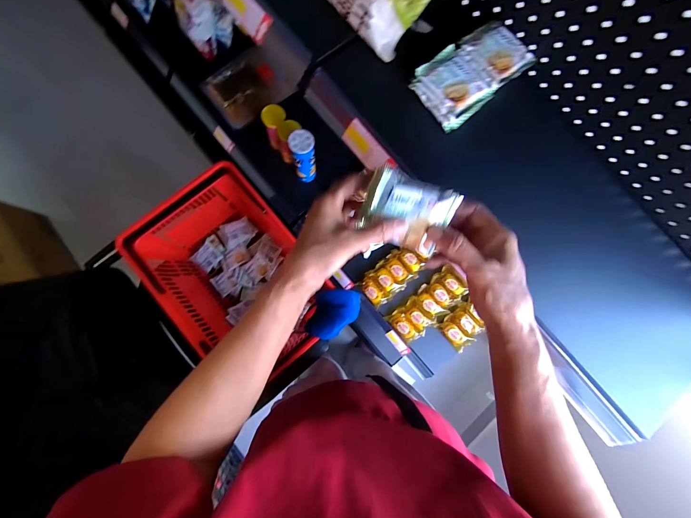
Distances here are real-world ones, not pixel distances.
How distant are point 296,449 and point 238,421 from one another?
0.068m

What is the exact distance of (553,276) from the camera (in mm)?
619

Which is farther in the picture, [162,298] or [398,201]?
[162,298]

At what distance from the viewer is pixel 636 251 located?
47.2cm

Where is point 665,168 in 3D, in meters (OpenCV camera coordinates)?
(0.413, -0.118, 0.383)

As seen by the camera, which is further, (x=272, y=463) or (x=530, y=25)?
(x=530, y=25)

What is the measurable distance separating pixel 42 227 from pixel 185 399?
1.420 metres

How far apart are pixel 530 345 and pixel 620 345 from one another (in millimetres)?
382

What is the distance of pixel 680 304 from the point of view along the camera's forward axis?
0.445m

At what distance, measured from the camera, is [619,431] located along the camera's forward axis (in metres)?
0.401

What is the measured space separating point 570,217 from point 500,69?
30.9cm

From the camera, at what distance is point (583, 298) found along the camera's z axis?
1.876ft

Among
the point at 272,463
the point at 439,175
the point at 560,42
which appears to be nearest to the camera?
the point at 272,463

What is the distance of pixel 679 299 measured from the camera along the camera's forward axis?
0.446 m

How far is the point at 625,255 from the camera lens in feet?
1.604

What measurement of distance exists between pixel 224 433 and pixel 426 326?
29.19 inches

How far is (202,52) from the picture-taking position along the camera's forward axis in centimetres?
100.5

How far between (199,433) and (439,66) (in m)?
0.516

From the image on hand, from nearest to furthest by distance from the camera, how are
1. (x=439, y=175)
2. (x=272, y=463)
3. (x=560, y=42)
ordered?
1. (x=272, y=463)
2. (x=560, y=42)
3. (x=439, y=175)

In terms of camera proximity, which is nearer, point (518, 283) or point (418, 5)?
point (518, 283)

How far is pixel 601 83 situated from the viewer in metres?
0.379

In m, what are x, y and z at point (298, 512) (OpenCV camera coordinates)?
(-0.037, 0.197, 0.230)

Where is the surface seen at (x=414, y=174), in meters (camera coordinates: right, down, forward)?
(0.150, -0.184, 0.645)
